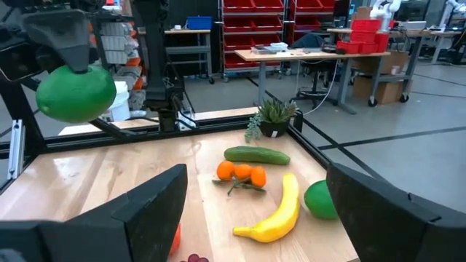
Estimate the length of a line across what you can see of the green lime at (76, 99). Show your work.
Actual size: about 5.3 cm
Endpoints: (76, 74), (76, 122)
Size in pixels = 122 - 74 = 48 px
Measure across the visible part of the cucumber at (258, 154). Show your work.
Actual size: about 16.0 cm
Endpoints: (224, 152), (289, 157)
Size in pixels = sqrt((289 - 224)^2 + (157 - 152)^2) = 65 px
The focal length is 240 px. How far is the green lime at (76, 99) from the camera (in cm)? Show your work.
Distance = focal length * actual size / size in pixels = 240 * 5.3 / 48 = 26.5 cm
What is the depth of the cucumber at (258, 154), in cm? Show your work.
Distance = focal length * actual size / size in pixels = 240 * 16.0 / 65 = 59.1 cm
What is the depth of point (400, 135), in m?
2.494
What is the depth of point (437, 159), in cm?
208.1
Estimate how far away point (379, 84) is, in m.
3.217
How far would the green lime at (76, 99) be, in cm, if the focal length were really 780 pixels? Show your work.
Distance = focal length * actual size / size in pixels = 780 * 5.3 / 48 = 86.1 cm
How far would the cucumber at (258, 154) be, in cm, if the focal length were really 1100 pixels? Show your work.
Distance = focal length * actual size / size in pixels = 1100 * 16.0 / 65 = 270.8 cm
